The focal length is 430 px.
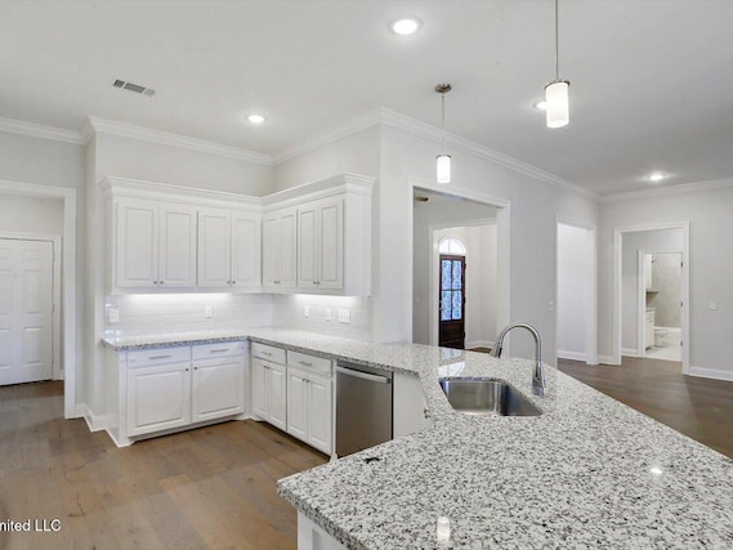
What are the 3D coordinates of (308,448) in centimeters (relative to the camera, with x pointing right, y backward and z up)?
(-50, -365, -149)

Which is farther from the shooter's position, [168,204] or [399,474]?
[168,204]

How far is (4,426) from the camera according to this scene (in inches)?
162

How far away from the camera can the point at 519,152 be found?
491cm

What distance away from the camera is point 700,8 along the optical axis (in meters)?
2.35

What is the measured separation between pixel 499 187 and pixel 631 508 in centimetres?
438

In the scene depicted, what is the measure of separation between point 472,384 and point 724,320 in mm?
6166

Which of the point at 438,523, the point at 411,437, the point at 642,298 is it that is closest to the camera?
the point at 438,523

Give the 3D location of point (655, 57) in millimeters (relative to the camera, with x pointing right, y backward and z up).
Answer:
(1919, -2861, 1449)

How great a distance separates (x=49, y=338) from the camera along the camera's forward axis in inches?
236

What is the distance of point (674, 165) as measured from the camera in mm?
5596

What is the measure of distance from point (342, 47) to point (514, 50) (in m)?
1.12

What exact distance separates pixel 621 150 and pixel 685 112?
107 cm

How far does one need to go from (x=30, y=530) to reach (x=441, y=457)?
263 cm

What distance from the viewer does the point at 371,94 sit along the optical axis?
343 centimetres

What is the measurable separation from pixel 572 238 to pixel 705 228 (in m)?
2.00

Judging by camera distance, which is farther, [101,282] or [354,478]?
[101,282]

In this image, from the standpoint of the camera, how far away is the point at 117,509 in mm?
2670

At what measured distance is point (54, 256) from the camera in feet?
19.7

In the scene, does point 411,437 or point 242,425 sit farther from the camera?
point 242,425

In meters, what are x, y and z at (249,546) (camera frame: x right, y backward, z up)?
(-0.64, -2.32, -1.48)

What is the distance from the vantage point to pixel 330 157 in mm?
4324

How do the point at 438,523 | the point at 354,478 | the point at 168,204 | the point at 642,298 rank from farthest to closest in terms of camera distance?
1. the point at 642,298
2. the point at 168,204
3. the point at 354,478
4. the point at 438,523
